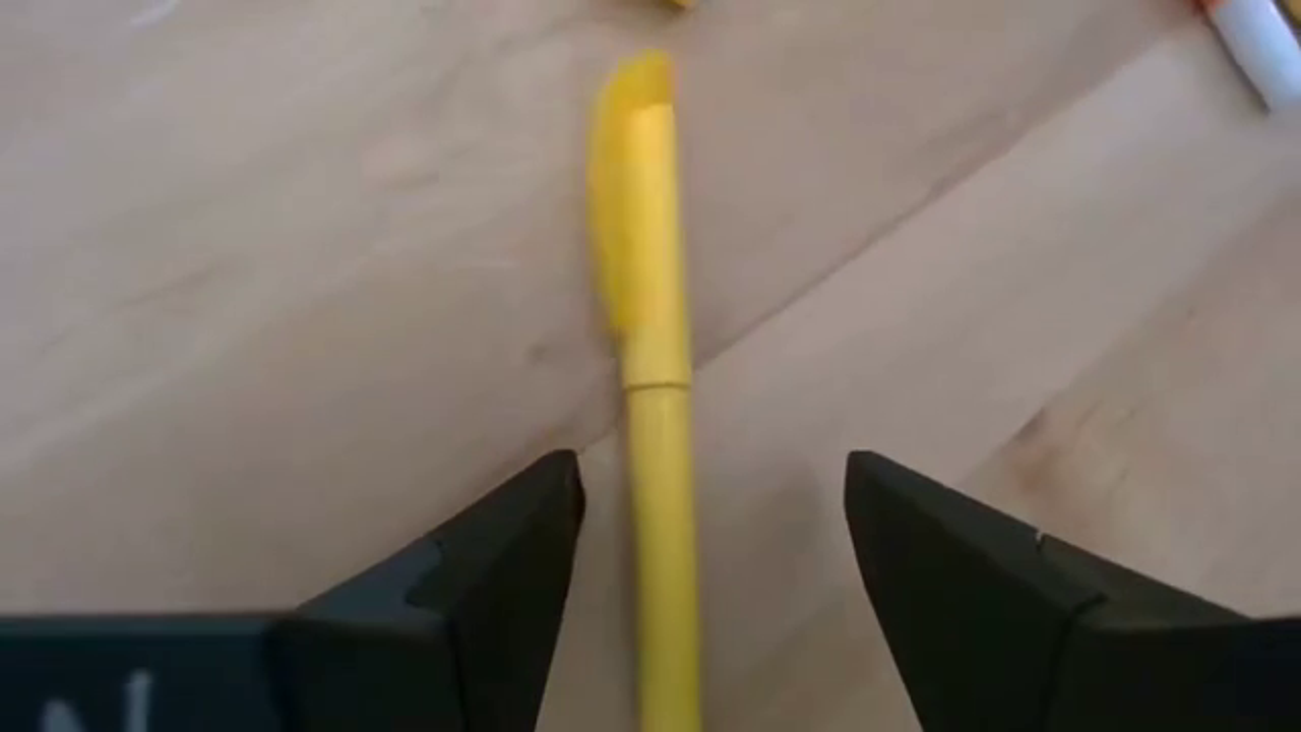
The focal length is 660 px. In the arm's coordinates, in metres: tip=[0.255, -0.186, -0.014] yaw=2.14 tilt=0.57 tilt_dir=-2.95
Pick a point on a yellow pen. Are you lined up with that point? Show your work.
Yellow pen: at (649, 348)
Spot straight below the gripper: (716, 487)
Gap right in the image ~ -0.013 m
Gap up in the image ~ 0.023 m
Image right, in the arm's axes = (cos(yaw), sin(yaw)) = (cos(2.14), sin(2.14)) = (-0.539, 0.842)
Image up, in the arm's axes = (-sin(yaw), cos(yaw)) = (-0.842, -0.539)
Move = gap right * image right + gap up * image up = -0.013 * (-0.539, 0.842) + 0.023 * (-0.842, -0.539) = (-0.012, -0.023) m
Goal = tip + move = (0.255, -0.186) + (-0.012, -0.023) = (0.243, -0.209) m
Length of the move = sqrt((-0.012)**2 + (-0.023)**2) = 0.026 m
Lined up (within 0.02 m)? 0.026 >= 0.02, so no
